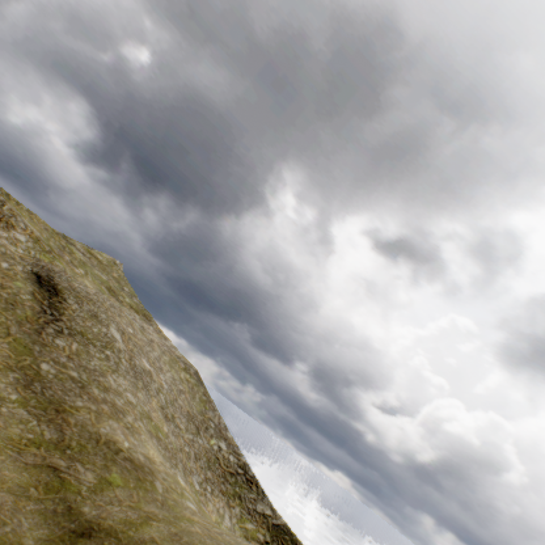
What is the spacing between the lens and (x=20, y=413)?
20.5 metres

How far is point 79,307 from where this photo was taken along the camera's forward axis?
35.6 metres

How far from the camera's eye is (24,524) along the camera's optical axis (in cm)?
1451

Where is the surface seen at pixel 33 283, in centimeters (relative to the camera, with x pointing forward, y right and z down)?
(3412, -1993, 111)

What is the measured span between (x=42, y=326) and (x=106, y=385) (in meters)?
6.24

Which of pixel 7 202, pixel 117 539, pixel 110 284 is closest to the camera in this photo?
pixel 117 539

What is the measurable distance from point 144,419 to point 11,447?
13163 millimetres

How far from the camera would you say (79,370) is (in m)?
27.5

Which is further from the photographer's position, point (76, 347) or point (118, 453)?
point (76, 347)

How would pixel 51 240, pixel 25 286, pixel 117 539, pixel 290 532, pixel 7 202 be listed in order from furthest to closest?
pixel 51 240, pixel 7 202, pixel 290 532, pixel 25 286, pixel 117 539

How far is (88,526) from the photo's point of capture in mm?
15936

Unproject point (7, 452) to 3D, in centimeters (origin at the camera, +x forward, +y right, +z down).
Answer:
(1754, -1203, 817)

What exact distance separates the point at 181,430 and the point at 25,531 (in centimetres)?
2522

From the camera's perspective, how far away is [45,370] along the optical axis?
25.1 m

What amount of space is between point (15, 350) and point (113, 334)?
37.3ft

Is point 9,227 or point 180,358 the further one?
point 180,358

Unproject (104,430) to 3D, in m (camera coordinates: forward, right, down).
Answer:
(23.34, -10.01, 9.40)

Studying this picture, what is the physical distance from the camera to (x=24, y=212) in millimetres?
48211

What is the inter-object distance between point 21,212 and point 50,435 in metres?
35.0

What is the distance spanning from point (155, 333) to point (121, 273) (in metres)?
18.6

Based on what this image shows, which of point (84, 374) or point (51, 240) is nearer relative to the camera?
point (84, 374)

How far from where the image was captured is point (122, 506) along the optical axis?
60.2 feet

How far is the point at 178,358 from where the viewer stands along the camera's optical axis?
176 ft
